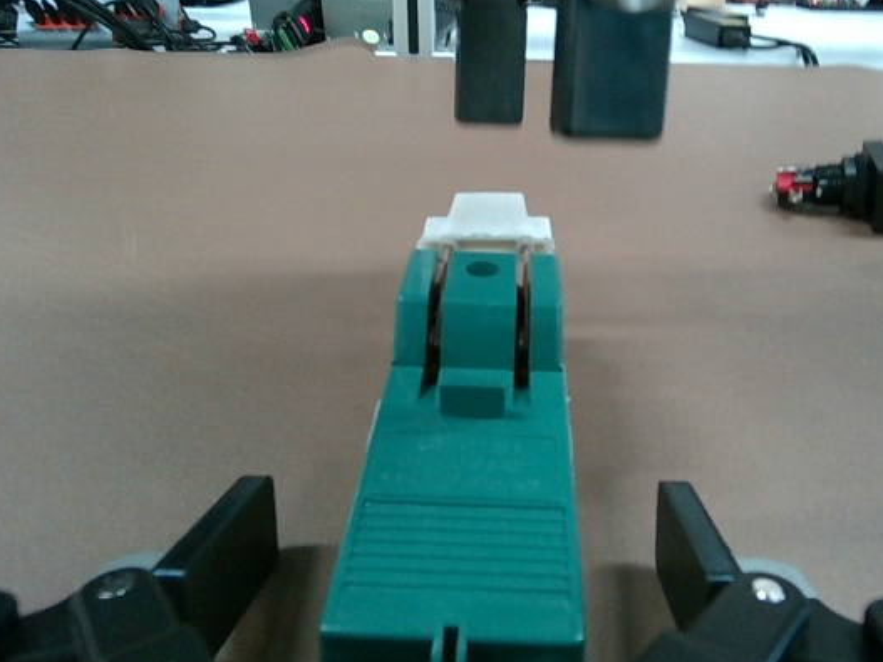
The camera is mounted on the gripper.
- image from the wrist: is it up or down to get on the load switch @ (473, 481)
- Up.
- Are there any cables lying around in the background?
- Yes, some black cables are visible at the back.
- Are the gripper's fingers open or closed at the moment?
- Open, spread wide apart
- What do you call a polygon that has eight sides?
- A polygon with eight sides is called an octagon.
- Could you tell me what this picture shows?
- A green device with a white end piece sits on a brown surface between black gripper fingers, with cables and electronics in the background.
